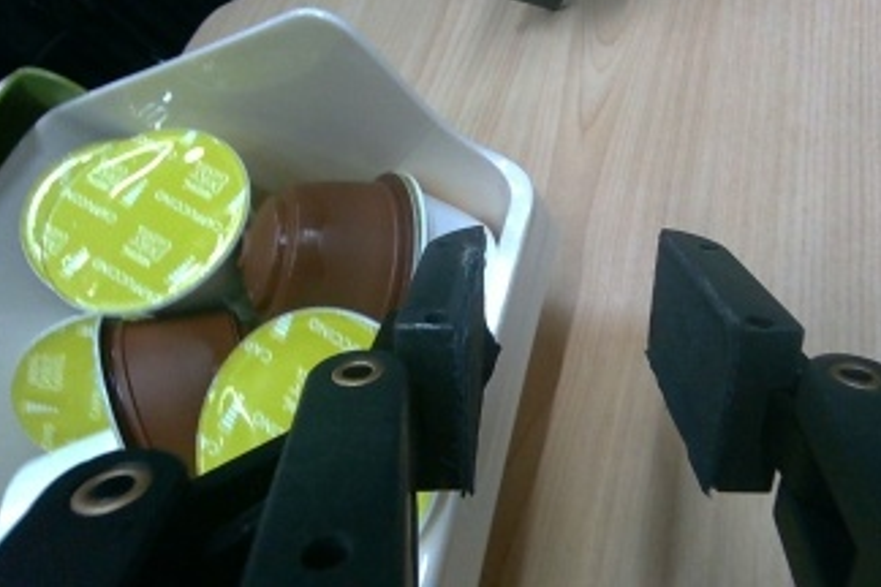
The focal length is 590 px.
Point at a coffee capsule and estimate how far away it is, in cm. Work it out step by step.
Position in the image: (140, 218)
Edges: (26, 252), (245, 197)
Span in the image = sqrt((245 - 26)^2 + (252 - 197)^2) = 226 px
Real span: about 5.9 cm
Depth = focal length * real span / span in the image = 590 * 5.9 / 226 = 15.4 cm
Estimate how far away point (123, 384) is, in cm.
13.2
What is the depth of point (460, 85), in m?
0.292
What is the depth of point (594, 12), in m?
0.265
